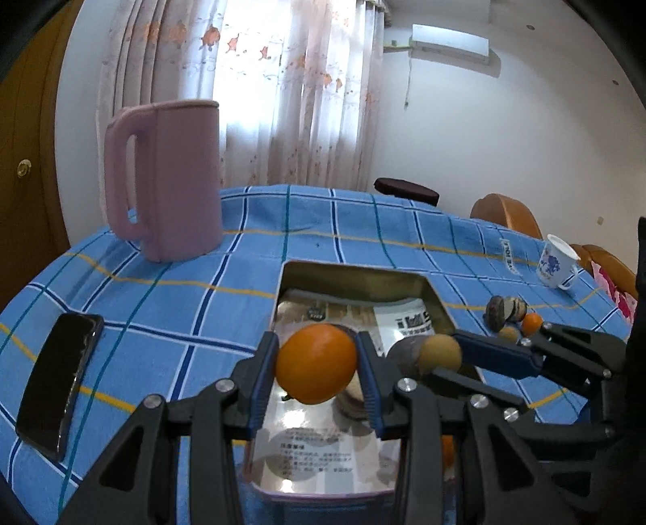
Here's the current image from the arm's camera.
Looking at the point at (486,204) and the point at (517,185), what sits nearer the lens is the point at (486,204).
A string stretched from the point at (187,116) to the point at (113,354) would measure 10.6 in.
From where the picture was taken, the point at (135,312) is about 8.0 in away.
The distance from the camera to the point at (113,354) is 6.1 in.
The distance separating the point at (135,312) and the point at (205,181) is roughly 7.4 in.
The distance between the lens and the point at (187,116) is 8.6 in.
From where the picture was taken, the point at (339,169) is about 78.1 in away.
Relative to the camera, the point at (205,181) sits at a depth of 11.3 in.
